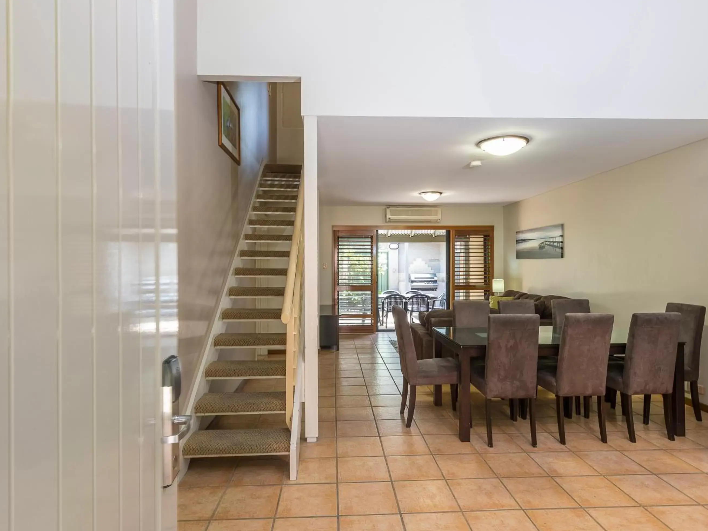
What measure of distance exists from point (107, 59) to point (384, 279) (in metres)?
9.81

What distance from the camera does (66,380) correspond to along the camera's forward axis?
23.4 inches

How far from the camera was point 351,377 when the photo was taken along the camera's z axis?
5.32 meters

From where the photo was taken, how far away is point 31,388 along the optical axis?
52 centimetres

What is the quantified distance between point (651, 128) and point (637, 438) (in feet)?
8.40

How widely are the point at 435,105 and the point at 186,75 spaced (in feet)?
6.07

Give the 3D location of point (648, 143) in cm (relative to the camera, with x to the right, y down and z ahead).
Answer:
(281, -117, 415)

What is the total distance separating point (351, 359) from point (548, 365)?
3097mm

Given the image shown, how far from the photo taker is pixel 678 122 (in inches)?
139

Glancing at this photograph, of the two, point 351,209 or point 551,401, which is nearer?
point 551,401

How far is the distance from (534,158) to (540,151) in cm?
28

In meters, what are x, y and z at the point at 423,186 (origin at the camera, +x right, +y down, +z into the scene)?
(1.01, -1.15, 6.32)

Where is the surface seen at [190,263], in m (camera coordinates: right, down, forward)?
(-1.15, -0.02, 3.04)

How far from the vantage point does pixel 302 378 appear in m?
3.34

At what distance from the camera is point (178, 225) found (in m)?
2.93

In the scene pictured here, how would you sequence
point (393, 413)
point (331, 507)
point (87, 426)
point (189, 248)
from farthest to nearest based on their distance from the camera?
point (393, 413)
point (189, 248)
point (331, 507)
point (87, 426)

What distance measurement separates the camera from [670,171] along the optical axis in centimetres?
443

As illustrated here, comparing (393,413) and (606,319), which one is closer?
(606,319)

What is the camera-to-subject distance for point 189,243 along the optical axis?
3.03 m

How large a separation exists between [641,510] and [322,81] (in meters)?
3.48

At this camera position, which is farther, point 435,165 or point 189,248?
point 435,165

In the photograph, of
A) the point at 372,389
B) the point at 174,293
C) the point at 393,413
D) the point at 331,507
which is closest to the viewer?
the point at 174,293

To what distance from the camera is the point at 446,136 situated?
3.92 m
